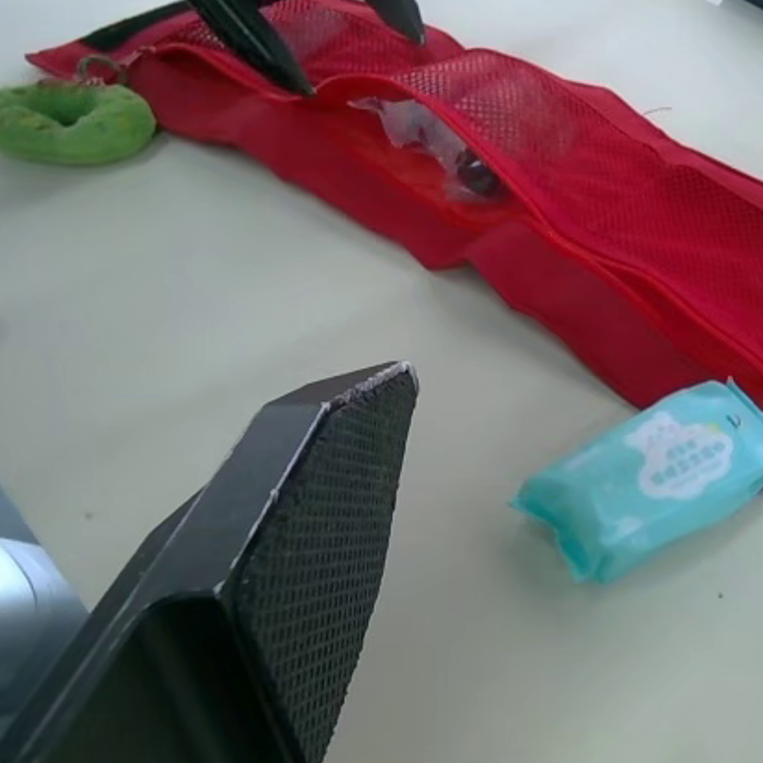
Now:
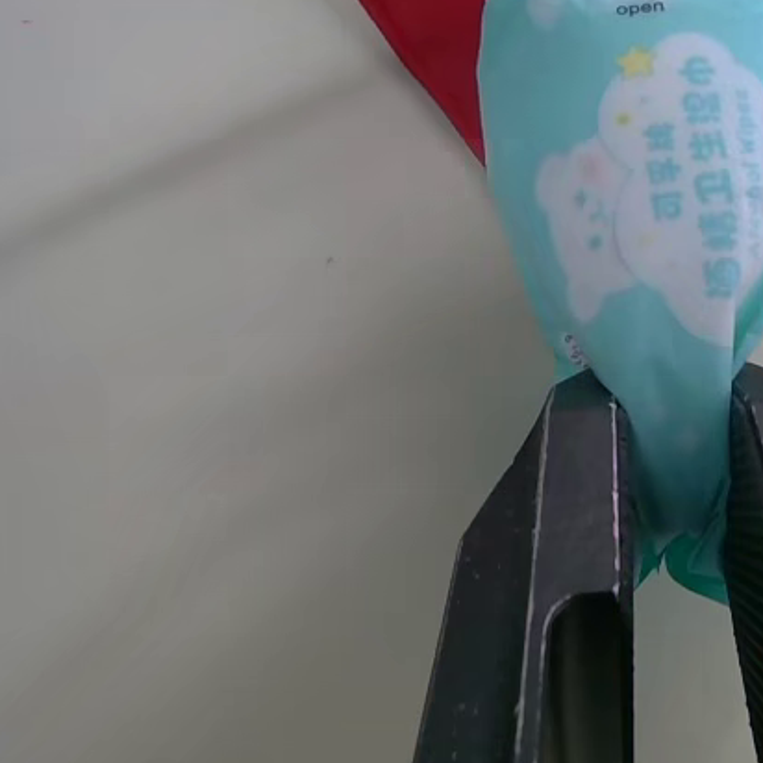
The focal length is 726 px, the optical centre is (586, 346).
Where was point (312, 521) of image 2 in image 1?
[399, 613]
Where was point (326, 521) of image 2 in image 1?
[406, 612]
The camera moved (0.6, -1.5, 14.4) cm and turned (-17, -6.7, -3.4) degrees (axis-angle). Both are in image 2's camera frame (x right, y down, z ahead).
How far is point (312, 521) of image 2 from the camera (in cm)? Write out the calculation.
In image 1: (399, 613)
Lens distortion: small
With the camera's turn undone = (399, 613) rotated by (17, 6.7, 3.4) degrees = (488, 375)
Disparity in x = 488 - 312 = 176 px
Pixels from centre = 488 - 586 = -98 px
Depth = (focal length · move right - pixels from centre · move ahead) / disparity = (726 · 0.6 - (-98) · 14.4) / 176 = (435.6 - (-1411.2)) / 176 = 1846.8 / 176 = 10.5 cm
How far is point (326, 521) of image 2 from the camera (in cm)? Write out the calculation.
In image 1: (406, 612)
Lens distortion: small
With the camera's turn undone = (406, 612) rotated by (17, 6.7, 3.4) degrees = (494, 375)
Disparity in x = 494 - 326 = 168 px
Pixels from centre = 494 - 586 = -92 px
Depth = (focal length · move right - pixels from centre · move ahead) / disparity = (726 · 0.6 - (-92) · 14.4) / 168 = (435.6 - (-1324.8)) / 168 = 1760.4 / 168 = 10.5 cm
